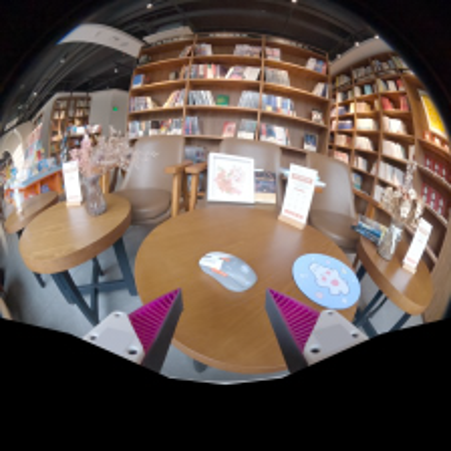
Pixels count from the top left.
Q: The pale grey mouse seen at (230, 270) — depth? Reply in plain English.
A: The pale grey mouse seen at (230, 270) appears at a camera distance of 33.5 centimetres.
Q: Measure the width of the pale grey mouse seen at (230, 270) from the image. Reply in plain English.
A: To grasp the pale grey mouse seen at (230, 270), the gripper must open about 5.7 centimetres.
